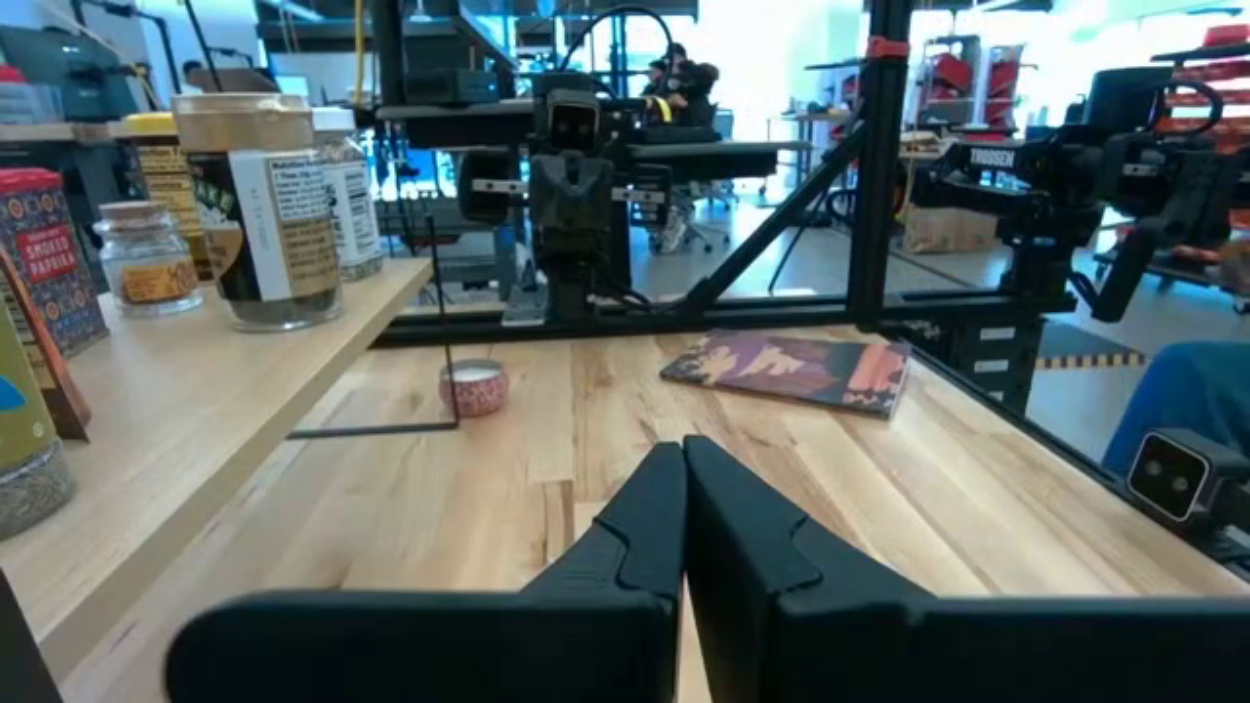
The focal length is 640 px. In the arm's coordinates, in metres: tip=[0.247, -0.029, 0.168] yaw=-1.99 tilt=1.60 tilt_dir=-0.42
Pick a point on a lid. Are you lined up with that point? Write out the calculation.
Lid: at (333, 124)
Where the gripper would land, going straight down: below the picture
Offset right in the picture ≈ -0.211 m
Offset up in the picture ≈ 0.353 m
Picture right, in the arm's axes = (cos(yaw), sin(yaw)) = (cos(-1.99), sin(-1.99)) = (-0.407, -0.913)
Picture up, in the arm's axes = (-sin(yaw), cos(yaw)) = (0.913, -0.407)
Move = offset right × picture right + offset up × picture up = -0.211 × (-0.407, -0.913) + 0.353 × (0.913, -0.407) = (0.408, 0.049) m
Target = tip + move = (0.247, -0.029) + (0.408, 0.049) = (0.655, 0.020) m
Distance to move = √(0.408² + 0.049²) = 0.411 m
Lined up (within 0.02 m)? 0.411 ≥ 0.02, so no
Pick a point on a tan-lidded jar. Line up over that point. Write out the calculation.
Tan-lidded jar: at (245, 129)
Where the gripper would land, going straight down: below the picture
Offset right in the picture ≈ -0.200 m
Offset up in the picture ≈ 0.230 m
Picture right, in the arm's axes = (cos(yaw), sin(yaw)) = (cos(-1.99), sin(-1.99)) = (-0.407, -0.913)
Picture up, in the arm's axes = (-sin(yaw), cos(yaw)) = (0.913, -0.407)
Move = offset right × picture right + offset up × picture up = -0.200 × (-0.407, -0.913) + 0.230 × (0.913, -0.407) = (0.291, 0.089) m
Target = tip + move = (0.247, -0.029) + (0.291, 0.089) = (0.538, 0.060) m
Distance to move = √(0.291² + 0.089²) = 0.304 m
Already lined up (within 0.02 m)? 0.304 ≥ 0.02, so no
